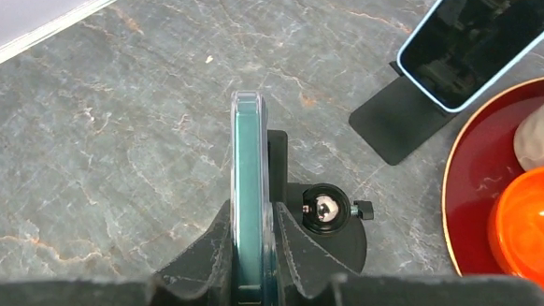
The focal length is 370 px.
1. How far is the phone laterally from where the fingertips are? Answer in a sentence.
The lateral shift required before the jaws line up with the phone is 17.1cm to the right.
2. Do we move right or left to line up with the red tray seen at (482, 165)? Answer in a sentence.
The side of the gripper that the red tray is on is the right.
3. How far ahead along the tool axis is the phone from the TCP? Answer in a sentence.
To be level with the phone, the gripper must still advance 16.5cm.
4. how far ahead along the gripper direction is the red tray
Answer in a sentence.
Ignoring sideways offset, the red tray is ahead of the fingertips along the gripper's pointing direction by 14.4cm.
